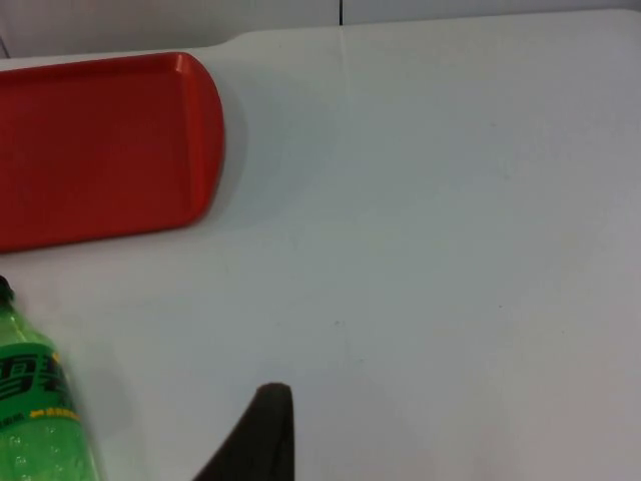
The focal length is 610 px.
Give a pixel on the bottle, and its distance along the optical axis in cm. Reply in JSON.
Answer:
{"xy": [35, 406], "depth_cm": 36.7}

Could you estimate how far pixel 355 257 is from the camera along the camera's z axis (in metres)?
0.50

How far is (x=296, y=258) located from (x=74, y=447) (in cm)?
21.9

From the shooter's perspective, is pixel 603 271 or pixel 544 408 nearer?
pixel 544 408

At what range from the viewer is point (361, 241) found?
0.52 meters

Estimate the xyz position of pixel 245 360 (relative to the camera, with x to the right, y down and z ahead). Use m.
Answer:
(-0.053, 0.074, 0.444)

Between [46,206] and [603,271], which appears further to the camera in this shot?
[46,206]

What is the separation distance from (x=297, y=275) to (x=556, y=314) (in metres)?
0.20

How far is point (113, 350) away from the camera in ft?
1.49

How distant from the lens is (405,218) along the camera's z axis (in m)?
0.53

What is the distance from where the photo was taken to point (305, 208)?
1.775 ft

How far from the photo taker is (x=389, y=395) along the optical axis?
425mm

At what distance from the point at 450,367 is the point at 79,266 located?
30.6 cm

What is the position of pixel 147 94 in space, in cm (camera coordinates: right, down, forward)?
(-18.1, -17.3, 65.0)

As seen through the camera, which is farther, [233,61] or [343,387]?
[233,61]

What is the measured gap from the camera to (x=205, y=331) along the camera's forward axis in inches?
18.16

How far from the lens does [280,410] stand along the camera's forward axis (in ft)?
0.33

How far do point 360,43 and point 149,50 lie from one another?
0.823 feet
